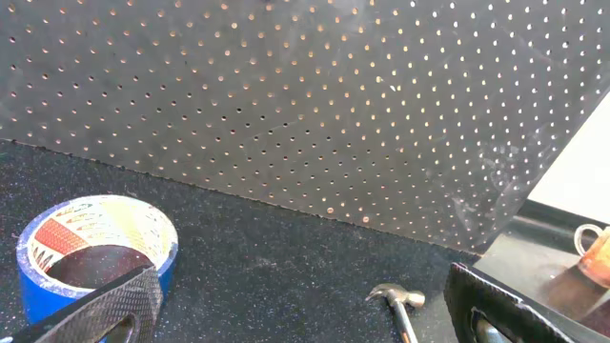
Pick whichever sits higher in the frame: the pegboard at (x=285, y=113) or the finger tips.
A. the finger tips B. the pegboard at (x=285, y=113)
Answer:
B
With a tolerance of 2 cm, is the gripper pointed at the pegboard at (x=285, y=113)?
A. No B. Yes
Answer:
A
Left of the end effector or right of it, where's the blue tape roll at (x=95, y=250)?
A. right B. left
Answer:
B
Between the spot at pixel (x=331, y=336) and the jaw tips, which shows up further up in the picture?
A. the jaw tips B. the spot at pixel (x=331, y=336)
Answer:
A
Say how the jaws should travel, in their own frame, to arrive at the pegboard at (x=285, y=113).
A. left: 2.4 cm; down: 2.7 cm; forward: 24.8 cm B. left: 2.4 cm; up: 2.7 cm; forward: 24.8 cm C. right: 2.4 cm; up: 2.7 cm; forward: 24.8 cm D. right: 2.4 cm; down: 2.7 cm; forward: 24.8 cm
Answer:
A
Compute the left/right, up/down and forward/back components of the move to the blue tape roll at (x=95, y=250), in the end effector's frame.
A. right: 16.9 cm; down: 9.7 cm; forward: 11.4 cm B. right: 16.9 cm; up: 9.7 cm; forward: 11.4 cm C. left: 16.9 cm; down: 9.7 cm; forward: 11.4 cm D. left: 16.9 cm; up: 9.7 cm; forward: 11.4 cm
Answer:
C
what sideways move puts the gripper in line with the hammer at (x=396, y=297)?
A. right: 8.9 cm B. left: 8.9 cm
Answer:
A
